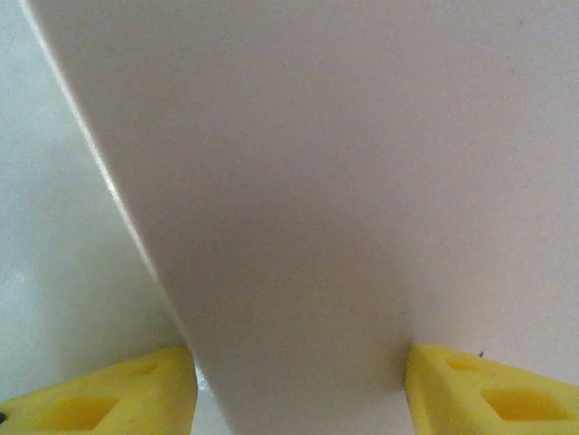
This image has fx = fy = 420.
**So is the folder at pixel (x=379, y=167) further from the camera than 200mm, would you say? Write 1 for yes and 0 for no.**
0

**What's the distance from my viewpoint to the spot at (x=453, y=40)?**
8.4cm

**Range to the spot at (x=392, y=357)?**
10.2cm

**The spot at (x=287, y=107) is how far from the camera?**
8.0cm

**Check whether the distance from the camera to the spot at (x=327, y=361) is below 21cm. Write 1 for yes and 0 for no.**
1

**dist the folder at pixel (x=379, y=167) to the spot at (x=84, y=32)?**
5.9cm

